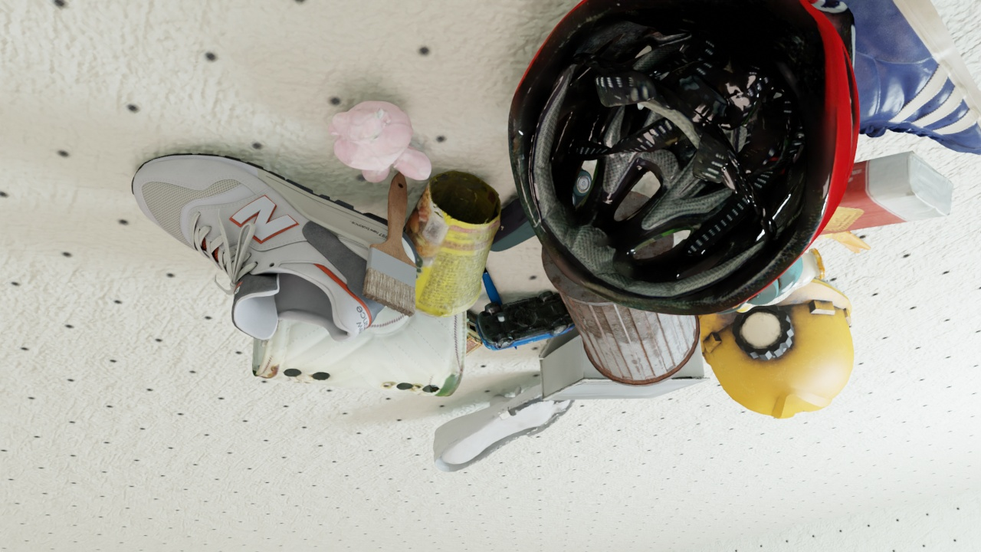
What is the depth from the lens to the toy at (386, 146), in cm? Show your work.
Edges: (335, 155), (427, 156)
Real size parallel to the image plane ≈ 7.2 cm
Size in the image = sqrt((427 - 335)^2 + (156 - 155)^2) = 92 px
Focal length ≈ 700 px
Distance from the camera = focal length * real size / size in the image = 700 * 7.2 / 92 = 54.8 cm
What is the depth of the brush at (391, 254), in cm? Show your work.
Edges: (397, 173), (393, 310)
Real size parallel to the image plane ≈ 11.2 cm
Size in the image = sqrt((397 - 393)^2 + (310 - 173)^2) = 137 px
Distance from the camera = focal length * real size / size in the image = 700 * 11.2 / 137 = 57.2 cm
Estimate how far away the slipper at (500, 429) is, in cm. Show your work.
Edges: (438, 467), (571, 401)
Real size parallel to the image plane ≈ 22.6 cm
Size in the image = sqrt((571 - 438)^2 + (467 - 401)^2) = 148 px
Distance from the camera = focal length * real size / size in the image = 700 * 22.6 / 148 = 106.9 cm
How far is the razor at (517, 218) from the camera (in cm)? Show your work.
Edges: (496, 234), (591, 186)
Real size parallel to the image plane ≈ 10.0 cm
Size in the image = sqrt((591 - 496)^2 + (234 - 186)^2) = 106 px
Distance from the camera = focal length * real size / size in the image = 700 * 10.0 / 106 = 66.0 cm
